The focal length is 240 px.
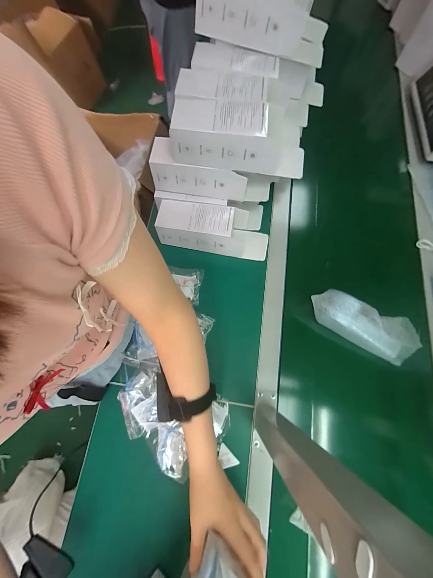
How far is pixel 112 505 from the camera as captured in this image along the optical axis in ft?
1.424

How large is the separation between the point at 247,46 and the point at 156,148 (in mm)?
255

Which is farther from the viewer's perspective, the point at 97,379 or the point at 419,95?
the point at 419,95

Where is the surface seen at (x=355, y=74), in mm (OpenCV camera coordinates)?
(596, -918, 1011)

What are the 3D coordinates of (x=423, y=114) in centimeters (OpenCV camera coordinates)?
(56.9, -47.9, 64.9)

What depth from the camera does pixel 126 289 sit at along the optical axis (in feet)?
0.758

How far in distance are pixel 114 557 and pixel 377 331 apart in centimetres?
59.2

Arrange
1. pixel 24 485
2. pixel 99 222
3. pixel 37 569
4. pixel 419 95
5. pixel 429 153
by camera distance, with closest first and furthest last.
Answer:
pixel 99 222 → pixel 37 569 → pixel 429 153 → pixel 419 95 → pixel 24 485

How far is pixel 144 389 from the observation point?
0.453 metres

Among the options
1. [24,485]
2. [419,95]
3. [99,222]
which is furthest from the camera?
[24,485]

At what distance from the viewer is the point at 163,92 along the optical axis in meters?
1.705

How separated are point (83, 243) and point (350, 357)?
2.183 ft

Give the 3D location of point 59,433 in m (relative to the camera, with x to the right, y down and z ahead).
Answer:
(-0.773, 0.713, 1.170)

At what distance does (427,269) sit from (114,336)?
27.58 inches

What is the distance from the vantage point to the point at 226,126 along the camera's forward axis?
0.399 metres

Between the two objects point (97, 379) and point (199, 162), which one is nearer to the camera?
point (97, 379)

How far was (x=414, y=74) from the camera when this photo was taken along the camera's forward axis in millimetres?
724

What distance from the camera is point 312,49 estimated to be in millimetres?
452

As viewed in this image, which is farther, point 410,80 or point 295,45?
point 410,80

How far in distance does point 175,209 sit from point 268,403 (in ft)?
1.441

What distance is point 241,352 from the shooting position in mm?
523

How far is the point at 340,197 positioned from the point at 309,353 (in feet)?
3.018

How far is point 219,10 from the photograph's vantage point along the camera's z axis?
1.345 ft
